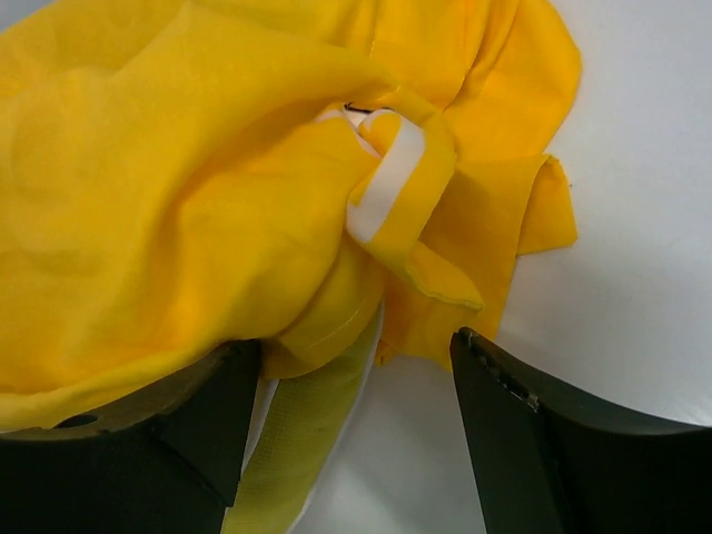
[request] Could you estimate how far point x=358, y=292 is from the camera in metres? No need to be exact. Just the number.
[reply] 0.13
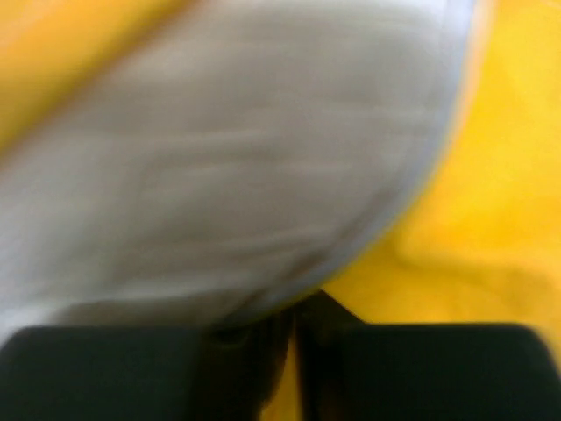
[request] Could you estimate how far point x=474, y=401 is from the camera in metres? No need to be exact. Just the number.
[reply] 0.03
